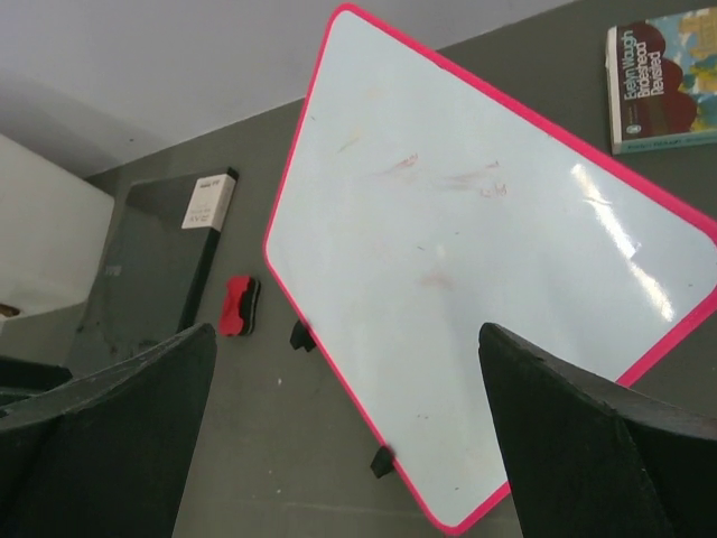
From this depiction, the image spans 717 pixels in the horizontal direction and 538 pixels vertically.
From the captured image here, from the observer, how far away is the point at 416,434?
1.114 ft

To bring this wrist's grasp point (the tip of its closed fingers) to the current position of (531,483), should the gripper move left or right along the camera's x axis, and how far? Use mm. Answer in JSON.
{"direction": "right", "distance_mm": 46}

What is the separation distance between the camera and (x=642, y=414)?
0.076 metres

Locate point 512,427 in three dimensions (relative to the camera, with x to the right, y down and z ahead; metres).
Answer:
(0.042, 0.042, 0.119)

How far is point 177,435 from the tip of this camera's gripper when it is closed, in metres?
0.060

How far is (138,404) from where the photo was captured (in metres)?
0.095

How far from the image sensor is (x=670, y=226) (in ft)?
0.651

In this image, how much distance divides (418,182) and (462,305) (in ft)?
0.306

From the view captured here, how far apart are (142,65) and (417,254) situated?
496 mm

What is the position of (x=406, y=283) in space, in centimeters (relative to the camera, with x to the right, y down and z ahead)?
(3.6, 0.8, 33.5)

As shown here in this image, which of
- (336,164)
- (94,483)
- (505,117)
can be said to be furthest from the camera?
(336,164)

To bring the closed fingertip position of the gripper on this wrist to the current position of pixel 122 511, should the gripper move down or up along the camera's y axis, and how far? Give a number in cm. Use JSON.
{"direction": "down", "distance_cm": 2.9}

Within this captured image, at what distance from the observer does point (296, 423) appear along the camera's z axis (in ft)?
1.457

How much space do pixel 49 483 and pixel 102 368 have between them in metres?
0.603

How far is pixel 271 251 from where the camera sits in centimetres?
49.7

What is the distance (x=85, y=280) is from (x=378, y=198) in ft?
1.794

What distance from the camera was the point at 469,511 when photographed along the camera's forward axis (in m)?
0.303

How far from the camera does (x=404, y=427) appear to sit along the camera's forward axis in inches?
13.70

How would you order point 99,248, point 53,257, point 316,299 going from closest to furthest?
1. point 316,299
2. point 53,257
3. point 99,248

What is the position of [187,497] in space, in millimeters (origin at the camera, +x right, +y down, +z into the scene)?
(-184, 241, 468)

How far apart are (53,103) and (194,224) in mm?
298

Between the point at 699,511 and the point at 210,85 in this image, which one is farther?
the point at 210,85

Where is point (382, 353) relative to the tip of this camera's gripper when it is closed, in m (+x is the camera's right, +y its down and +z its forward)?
(0.024, 0.047, 0.214)

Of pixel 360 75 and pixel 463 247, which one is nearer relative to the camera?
pixel 463 247

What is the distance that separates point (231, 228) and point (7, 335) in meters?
0.479

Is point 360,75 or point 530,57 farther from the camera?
point 530,57

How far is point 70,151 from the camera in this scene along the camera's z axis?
29.56 inches
